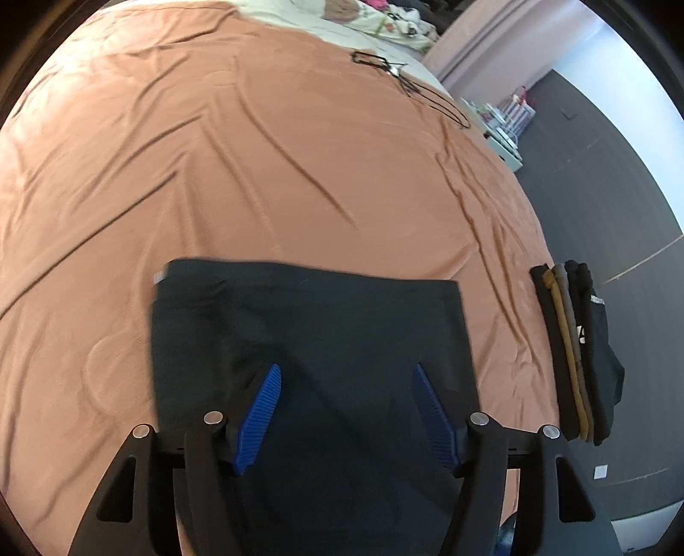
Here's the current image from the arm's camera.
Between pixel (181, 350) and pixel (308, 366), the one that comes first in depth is pixel (181, 350).
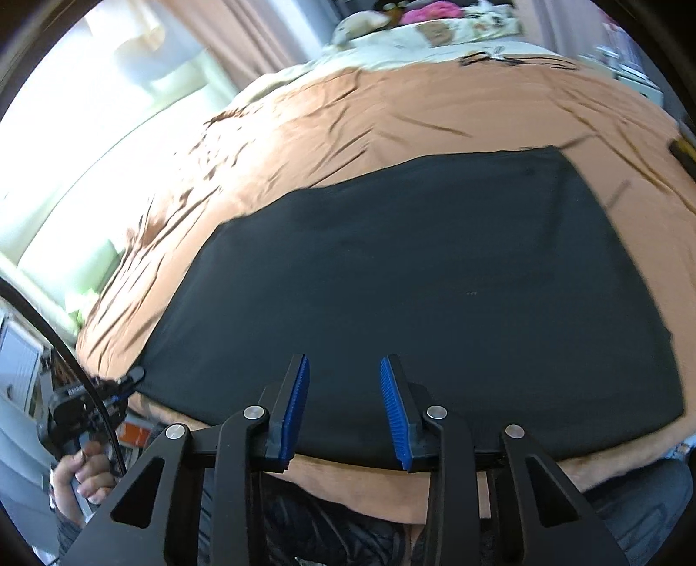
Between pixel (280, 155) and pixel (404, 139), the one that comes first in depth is pixel (404, 139).
